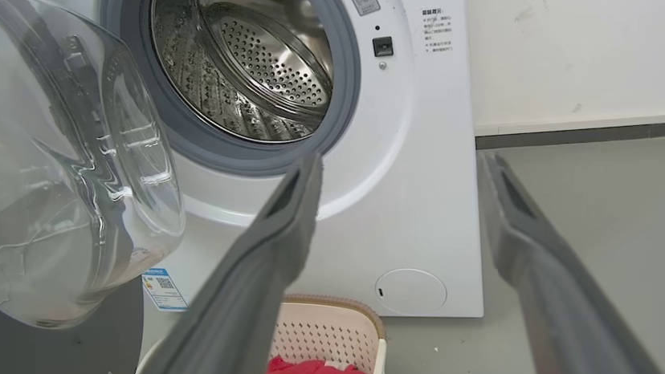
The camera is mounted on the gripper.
Q: Estimate depth: the spot at (375, 139). Give it in cm. Leave out the unit.
A: 51.7
Q: Estimate how far from the lens the spot at (482, 121) is. Give it in cm. Leave out the unit.
A: 104.5
Q: If you measured from the camera, would the spot at (431, 178) or the spot at (287, 217) be closer?
A: spot at (287, 217)
Q: The spot at (363, 4) — depth (cm)? Leave out the unit.
A: 42.5
Q: Please tell me the depth of the spot at (378, 292) as seen from the camera. Give it in cm. Leave out the unit.
A: 66.2
Q: In this photo, does the spot at (403, 158) lie less than 100 cm from the point the shot was taken from? Return a boolean.
A: True
